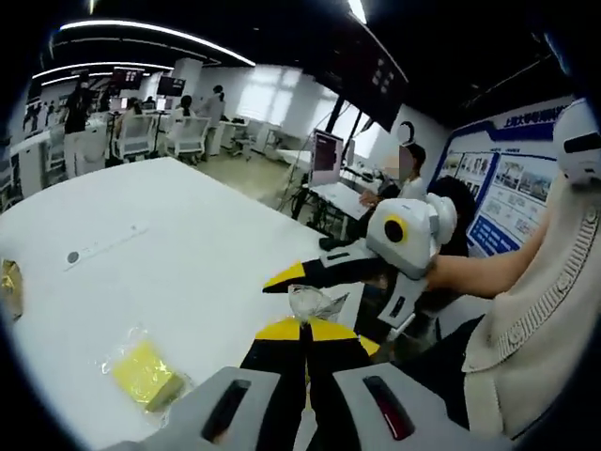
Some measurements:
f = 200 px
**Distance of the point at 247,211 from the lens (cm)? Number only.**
69.7

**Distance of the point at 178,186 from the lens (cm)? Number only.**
67.9

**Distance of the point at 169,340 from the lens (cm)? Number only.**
23.3

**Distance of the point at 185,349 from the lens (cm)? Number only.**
23.3

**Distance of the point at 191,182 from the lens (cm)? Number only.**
74.6

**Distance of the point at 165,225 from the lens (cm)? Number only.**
47.0

